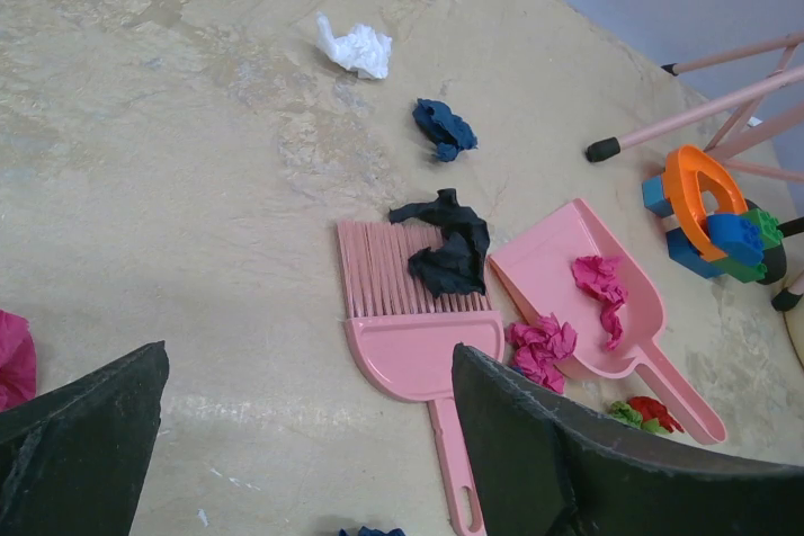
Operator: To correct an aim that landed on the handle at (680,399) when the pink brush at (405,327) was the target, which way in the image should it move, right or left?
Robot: left
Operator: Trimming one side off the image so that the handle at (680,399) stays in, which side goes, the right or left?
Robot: left
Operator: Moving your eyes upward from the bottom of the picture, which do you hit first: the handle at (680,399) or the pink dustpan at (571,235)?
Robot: the handle
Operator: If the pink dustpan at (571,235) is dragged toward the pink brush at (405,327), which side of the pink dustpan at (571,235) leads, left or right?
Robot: left
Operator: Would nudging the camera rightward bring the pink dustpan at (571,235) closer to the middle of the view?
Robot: yes
